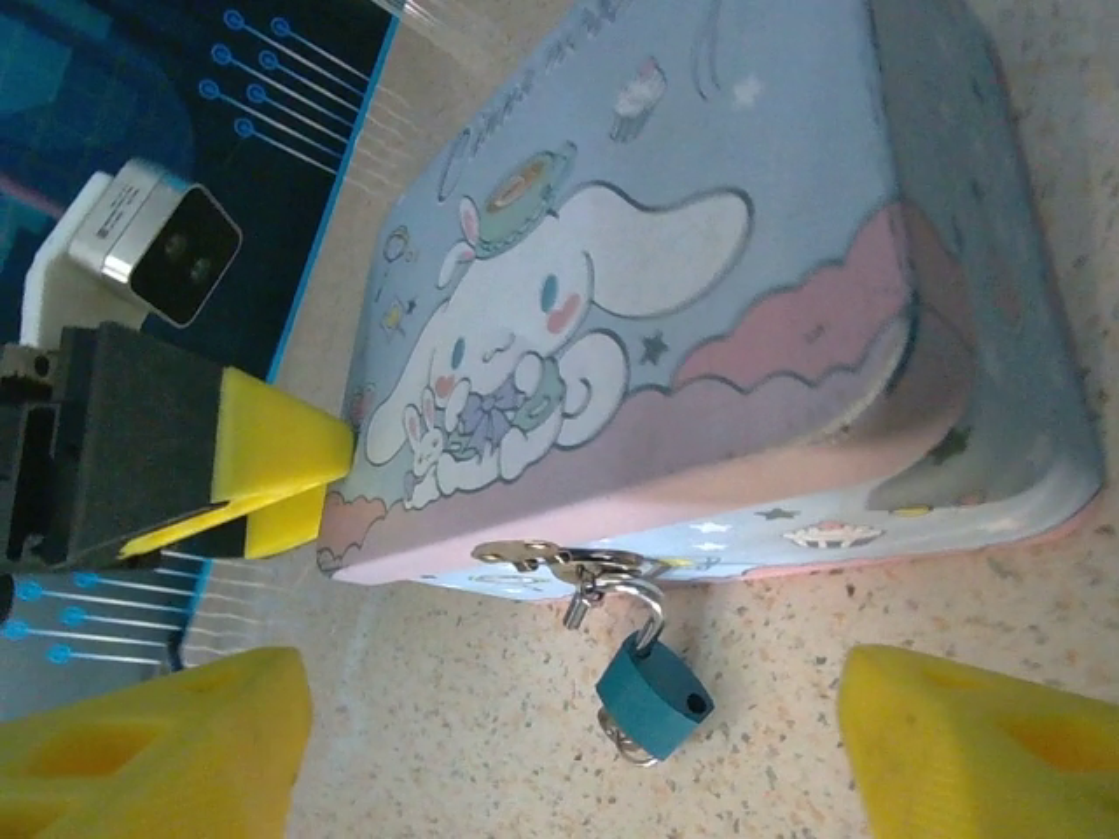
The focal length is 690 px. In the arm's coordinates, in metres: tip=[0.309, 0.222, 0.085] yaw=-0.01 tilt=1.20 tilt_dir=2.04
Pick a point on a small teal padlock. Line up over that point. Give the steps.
Small teal padlock: at (651, 691)
Where the gripper would land: (594, 683)
Offset right in the image ≈ -0.038 m, ignoring height (the point only appears right of the landing spot because of the viewpoint)
Offset up in the image ≈ 0.008 m
Image right, in the arm's axes = (cos(yaw), sin(yaw)) = (cos(-0.01), sin(-0.01)) = (1.000, -0.010)
Image up, in the arm's axes = (-sin(yaw), cos(yaw)) = (0.010, 1.000)
Move = offset right × image right + offset up × image up = -0.038 × (1.000, -0.010) + 0.008 × (0.010, 1.000) = (-0.038, 0.008) m
New position = tip + move = (0.309, 0.222) + (-0.038, 0.008) = (0.271, 0.230) m
Length of the move = √((-0.038)² + 0.008²) = 0.039 m
Lined up already (within 0.02 m)? 0.039 ≥ 0.02, so no
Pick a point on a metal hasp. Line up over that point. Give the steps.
Metal hasp: at (551, 561)
Where the gripper would land: (594, 683)
Offset right in the image ≈ -0.031 m
Offset up in the image ≈ 0.029 m
Image right, in the arm's axes = (cos(yaw), sin(yaw)) = (cos(-0.01), sin(-0.01)) = (1.000, -0.010)
Image up, in the arm's axes = (-sin(yaw), cos(yaw)) = (0.010, 1.000)
Move = offset right × image right + offset up × image up = -0.031 × (1.000, -0.010) + 0.029 × (0.010, 1.000) = (-0.031, 0.029) m
New position = tip + move = (0.309, 0.222) + (-0.031, 0.029) = (0.278, 0.251) m
Length of the move = √((-0.031)² + 0.029²) = 0.042 m
Lined up already (within 0.02 m)? 0.042 ≥ 0.02, so no
